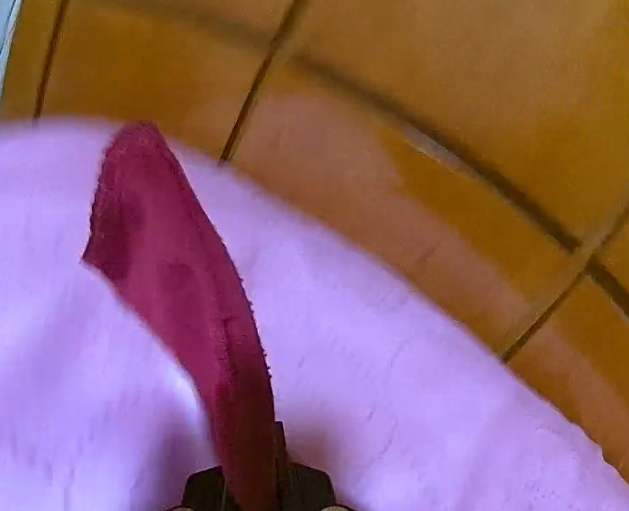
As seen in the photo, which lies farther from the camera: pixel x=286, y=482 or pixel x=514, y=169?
pixel x=514, y=169
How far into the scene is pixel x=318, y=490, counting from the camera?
8.0 cm
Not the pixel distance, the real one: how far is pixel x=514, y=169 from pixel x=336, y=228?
20.4 cm
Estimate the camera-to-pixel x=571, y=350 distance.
40.6 cm
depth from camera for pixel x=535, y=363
42.6 cm
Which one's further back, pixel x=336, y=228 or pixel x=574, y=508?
pixel x=336, y=228
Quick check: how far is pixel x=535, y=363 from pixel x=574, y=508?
19.6 cm
